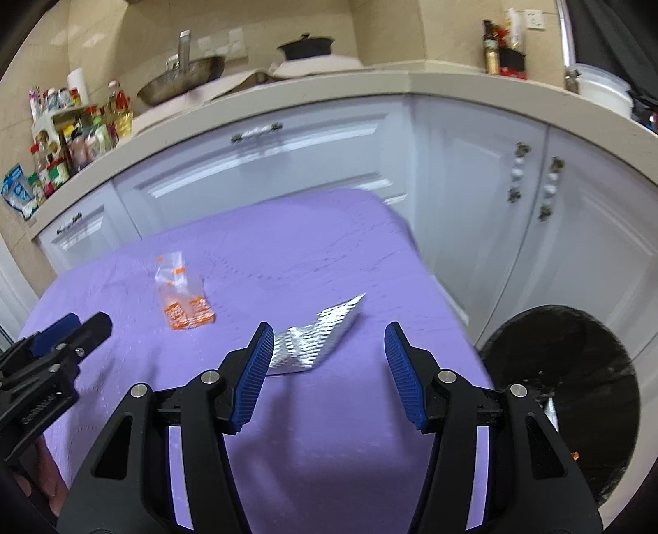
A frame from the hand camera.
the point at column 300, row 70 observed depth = 0.500 m
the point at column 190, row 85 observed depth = 0.507 m
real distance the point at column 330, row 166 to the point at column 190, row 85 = 0.494 m
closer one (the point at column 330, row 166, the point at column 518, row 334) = The point at column 518, row 334
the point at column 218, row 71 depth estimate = 0.558 m
